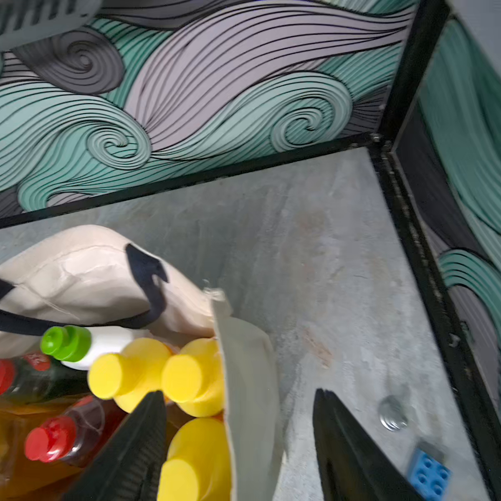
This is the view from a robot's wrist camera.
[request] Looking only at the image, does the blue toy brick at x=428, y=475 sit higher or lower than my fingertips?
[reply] Lower.
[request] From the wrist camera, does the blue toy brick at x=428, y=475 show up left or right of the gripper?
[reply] Right.
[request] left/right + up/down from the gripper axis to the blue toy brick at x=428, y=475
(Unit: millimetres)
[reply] 213mm right; 261mm down.
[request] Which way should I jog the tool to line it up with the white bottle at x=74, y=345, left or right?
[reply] Left.
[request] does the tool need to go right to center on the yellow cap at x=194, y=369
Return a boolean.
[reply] False
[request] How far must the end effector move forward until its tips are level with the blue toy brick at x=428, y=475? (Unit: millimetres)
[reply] 112mm.
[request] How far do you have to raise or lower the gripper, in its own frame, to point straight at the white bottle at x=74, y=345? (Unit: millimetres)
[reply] 92mm down.
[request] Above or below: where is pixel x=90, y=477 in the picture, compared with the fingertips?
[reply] Below.
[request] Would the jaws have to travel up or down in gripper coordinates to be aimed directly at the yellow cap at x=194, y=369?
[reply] Down.
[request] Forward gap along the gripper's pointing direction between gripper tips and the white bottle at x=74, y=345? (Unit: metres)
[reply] 0.119m.
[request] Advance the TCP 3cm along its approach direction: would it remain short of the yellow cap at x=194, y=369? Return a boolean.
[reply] True
